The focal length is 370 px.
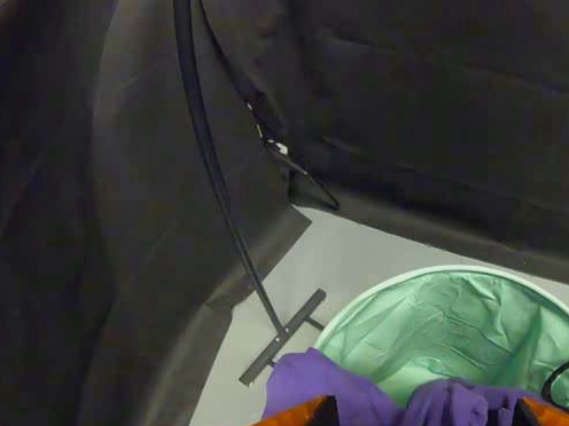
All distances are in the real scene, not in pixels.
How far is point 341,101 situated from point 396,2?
0.794ft

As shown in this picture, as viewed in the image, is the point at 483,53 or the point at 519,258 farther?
the point at 519,258

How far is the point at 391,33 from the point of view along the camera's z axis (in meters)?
0.529

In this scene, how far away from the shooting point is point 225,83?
2.054 feet

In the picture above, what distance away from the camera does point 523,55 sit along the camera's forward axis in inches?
17.52

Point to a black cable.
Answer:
(215,178)

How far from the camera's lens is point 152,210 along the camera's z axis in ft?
1.959

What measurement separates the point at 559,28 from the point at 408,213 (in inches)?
22.97

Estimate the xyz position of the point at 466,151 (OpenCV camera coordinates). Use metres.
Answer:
(0.341, -0.144, 0.637)

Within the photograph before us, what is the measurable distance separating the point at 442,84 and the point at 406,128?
0.130 meters

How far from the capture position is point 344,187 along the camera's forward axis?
2.768 ft

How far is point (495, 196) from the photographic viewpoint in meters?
0.686

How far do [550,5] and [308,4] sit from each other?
0.385 metres

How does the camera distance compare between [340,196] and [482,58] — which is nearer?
[482,58]

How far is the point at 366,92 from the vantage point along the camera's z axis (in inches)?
24.96

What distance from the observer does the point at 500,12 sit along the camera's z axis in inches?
16.37

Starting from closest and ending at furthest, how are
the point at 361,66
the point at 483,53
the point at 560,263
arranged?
1. the point at 483,53
2. the point at 361,66
3. the point at 560,263

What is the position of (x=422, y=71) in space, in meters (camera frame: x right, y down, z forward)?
(0.212, -0.283, 0.557)

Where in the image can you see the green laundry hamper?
[467, 321]
